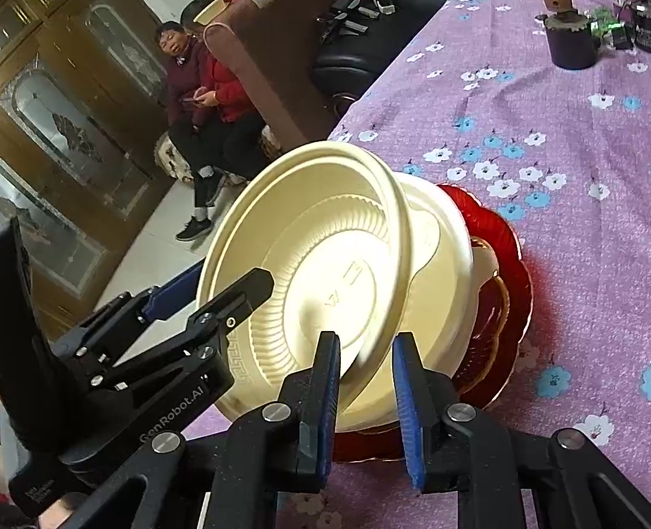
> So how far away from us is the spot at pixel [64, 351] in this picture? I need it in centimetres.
Around 16.4 centimetres.
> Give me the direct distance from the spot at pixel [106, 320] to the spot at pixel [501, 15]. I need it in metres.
About 0.643 metres.
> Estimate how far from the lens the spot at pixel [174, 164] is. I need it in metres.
The camera is 2.439 metres from the spot at pixel [174, 164].
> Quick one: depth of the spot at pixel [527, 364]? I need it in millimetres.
Somewhere near 199 millimetres.
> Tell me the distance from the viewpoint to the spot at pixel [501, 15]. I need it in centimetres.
About 42.9 centimetres from the camera.
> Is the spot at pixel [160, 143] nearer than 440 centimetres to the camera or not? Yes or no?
Yes.
